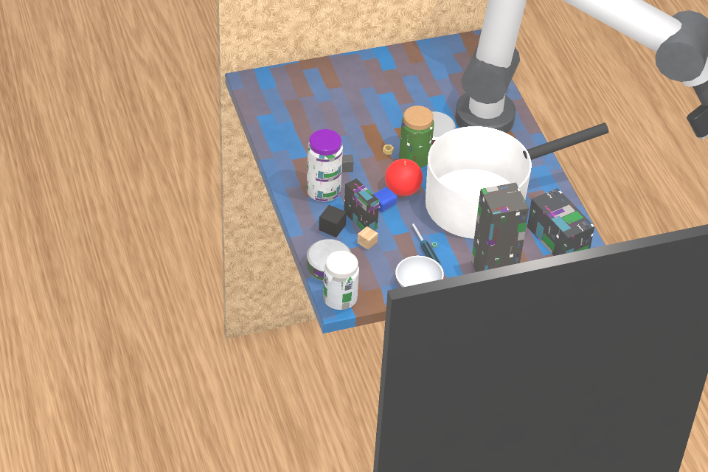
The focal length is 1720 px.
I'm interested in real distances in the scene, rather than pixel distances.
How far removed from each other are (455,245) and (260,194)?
74.7cm

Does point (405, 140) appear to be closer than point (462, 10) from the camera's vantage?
Yes

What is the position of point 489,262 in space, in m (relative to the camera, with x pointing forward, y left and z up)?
(3.196, -0.251, -0.049)

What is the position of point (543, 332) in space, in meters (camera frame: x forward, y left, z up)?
(2.783, -0.307, -0.156)

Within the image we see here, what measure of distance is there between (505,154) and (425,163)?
0.164 meters

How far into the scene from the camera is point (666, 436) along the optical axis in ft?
10.256

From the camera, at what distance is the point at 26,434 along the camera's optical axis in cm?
403.5

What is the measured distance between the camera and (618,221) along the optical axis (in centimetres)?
459.7

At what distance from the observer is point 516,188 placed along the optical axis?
3152 millimetres

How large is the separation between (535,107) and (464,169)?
1.489 m

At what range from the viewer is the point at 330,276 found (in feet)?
10.285

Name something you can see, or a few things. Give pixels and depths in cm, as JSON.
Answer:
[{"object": "box", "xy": [559, 223], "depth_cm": 326.0}, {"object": "jar", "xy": [341, 280], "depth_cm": 313.0}]

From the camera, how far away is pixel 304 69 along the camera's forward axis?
3659 mm

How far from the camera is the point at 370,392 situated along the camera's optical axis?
4161 millimetres

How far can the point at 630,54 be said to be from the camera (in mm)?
5079

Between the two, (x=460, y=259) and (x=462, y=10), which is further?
(x=462, y=10)

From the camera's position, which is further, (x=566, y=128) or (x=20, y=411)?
(x=566, y=128)
